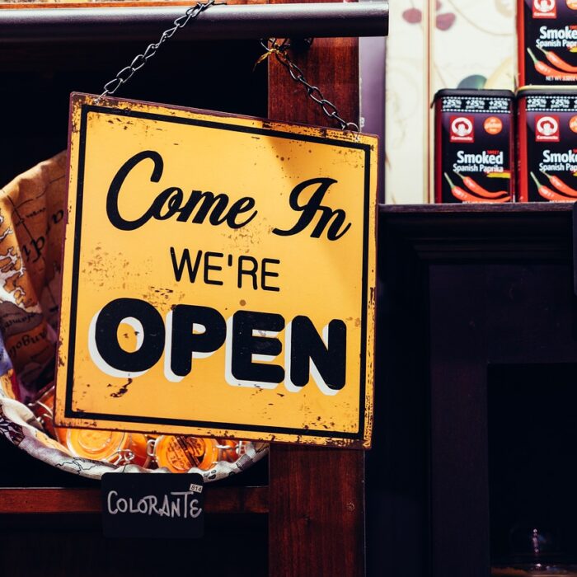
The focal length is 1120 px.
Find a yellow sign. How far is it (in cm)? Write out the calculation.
Location: (217, 277)
Edges: (115, 99), (311, 443)
Size in the image = √((311 − 115)² + (443 − 99)²) = 396 px
Real size ≈ 33.4 cm
Distance from the camera = focal length × real size / size in the image = 1120 × 33.4 / 396 = 94.5 cm
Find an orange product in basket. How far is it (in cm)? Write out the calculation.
Location: (96, 443)
Edges: (58, 436), (127, 450)
Size in the image = √((127 − 58)² + (450 − 436)²) = 70 px
Real size ≈ 6.7 cm
Distance from the camera = focal length × real size / size in the image = 1120 × 6.7 / 70 = 107.2 cm
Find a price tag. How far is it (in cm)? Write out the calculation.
Location: (152, 505)
Edges: (102, 504), (203, 507)
Size in the image = √((203 − 102)² + (507 − 504)²) = 101 px
Real size ≈ 8.7 cm
Distance from the camera = focal length × real size / size in the image = 1120 × 8.7 / 101 = 96.5 cm
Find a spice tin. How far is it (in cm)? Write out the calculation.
Location: (474, 146)
Edges: (474, 90), (474, 201)
Size in the image = 201 − 90 = 111 px
Real size ≈ 10.8 cm
Distance from the camera = focal length × real size / size in the image = 1120 × 10.8 / 111 = 109.0 cm
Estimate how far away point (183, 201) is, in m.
0.949
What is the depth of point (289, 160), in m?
0.965
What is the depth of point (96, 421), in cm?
91.5
